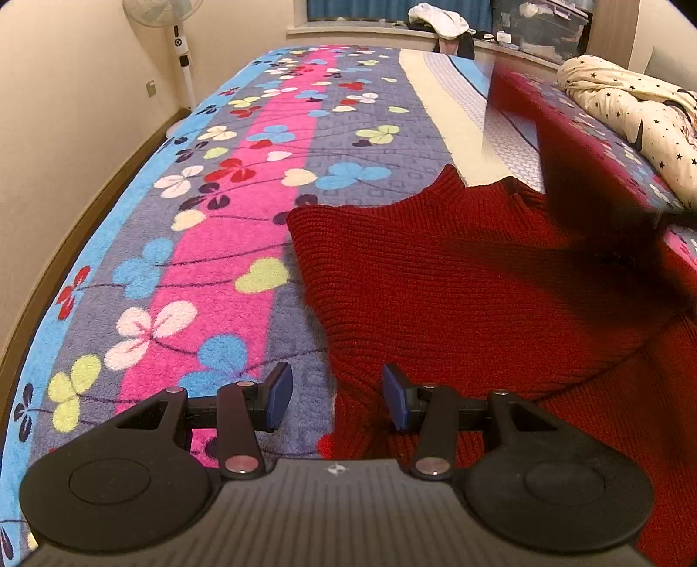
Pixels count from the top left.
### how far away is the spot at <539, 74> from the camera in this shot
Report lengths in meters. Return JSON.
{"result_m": 1.328}

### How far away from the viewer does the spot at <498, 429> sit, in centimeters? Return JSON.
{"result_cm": 7.1}

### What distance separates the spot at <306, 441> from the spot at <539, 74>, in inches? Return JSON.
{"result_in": 85.1}

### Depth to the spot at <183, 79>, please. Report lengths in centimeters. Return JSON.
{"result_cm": 140.8}

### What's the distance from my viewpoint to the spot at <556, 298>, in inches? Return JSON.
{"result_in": 8.3}

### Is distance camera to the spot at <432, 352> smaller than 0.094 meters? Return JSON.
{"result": false}

